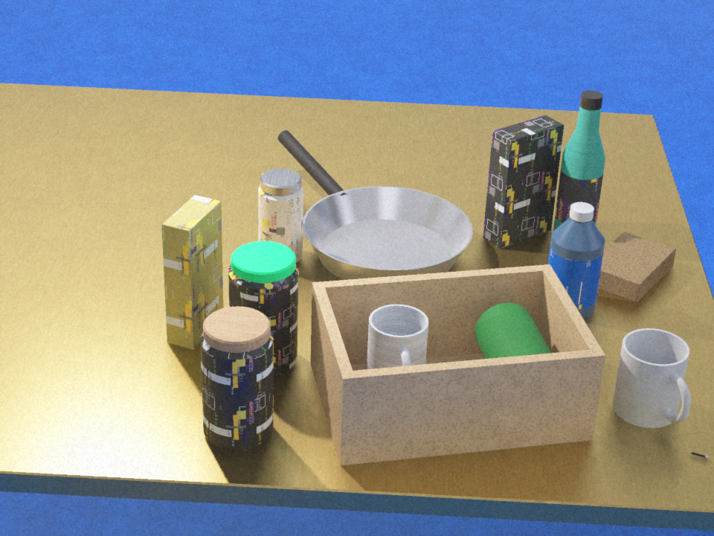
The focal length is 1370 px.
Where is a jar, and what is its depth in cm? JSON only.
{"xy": [268, 293], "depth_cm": 162.0}
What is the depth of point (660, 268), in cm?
190.1
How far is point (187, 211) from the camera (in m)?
1.686
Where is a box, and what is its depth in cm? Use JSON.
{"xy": [634, 266], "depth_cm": 189.0}
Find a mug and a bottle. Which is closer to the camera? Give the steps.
Mug: pixel (652, 383), depth ≈ 159.5 cm
Bottle: pixel (582, 161), depth ≈ 190.8 cm
Comparison: 159.5 < 190.8
Answer: mug
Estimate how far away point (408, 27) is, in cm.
443.4
